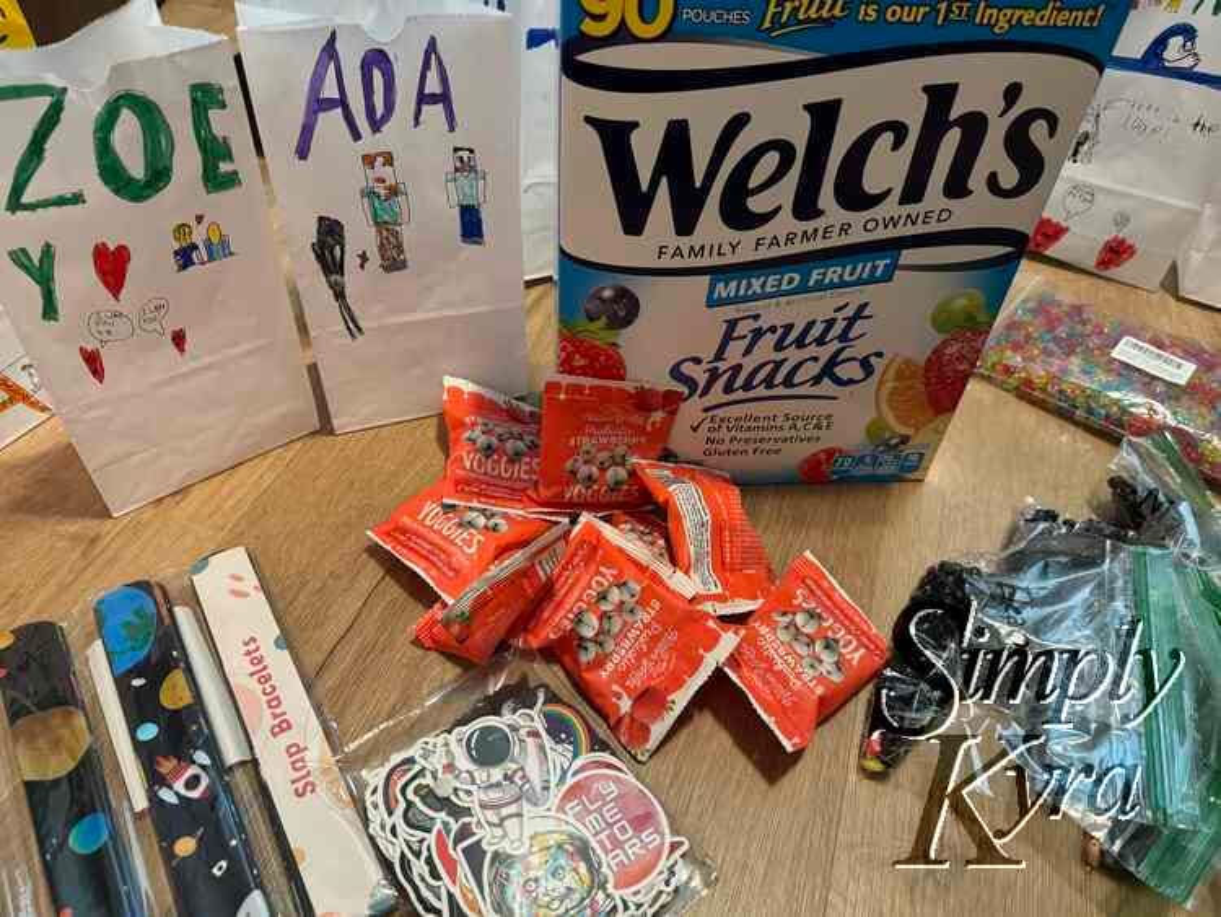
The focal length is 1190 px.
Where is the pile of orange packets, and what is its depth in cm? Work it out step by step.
Position in the image: (619, 562)
Edges: (448, 469), (853, 689)
Span in pixels = √((853 - 448)² + (689 - 469)²) = 461 px
Actual span ≈ 19.8 cm
Distance from the camera = focal length · actual span / span in pixels = 1190 · 19.8 / 461 = 51.1 cm
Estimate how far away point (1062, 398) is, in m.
0.629
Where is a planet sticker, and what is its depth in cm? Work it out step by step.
Position in the image: (619, 824)
Edges: (582, 774), (656, 873)
Span in pixels = √((656 - 582)² + (873 - 774)²) = 124 px
Actual span ≈ 4.7 cm
Distance from the camera = focal length · actual span / span in pixels = 1190 · 4.7 / 124 = 45.1 cm
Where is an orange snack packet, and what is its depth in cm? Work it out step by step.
Position in the image: (627, 634)
Edges: (575, 530), (673, 725)
Span in pixels = √((673 - 575)² + (725 - 530)²) = 218 px
Actual span ≈ 9.0 cm
Distance from the camera = focal length · actual span / span in pixels = 1190 · 9.0 / 218 = 49.1 cm
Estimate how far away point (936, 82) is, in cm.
45.0
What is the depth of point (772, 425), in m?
0.560
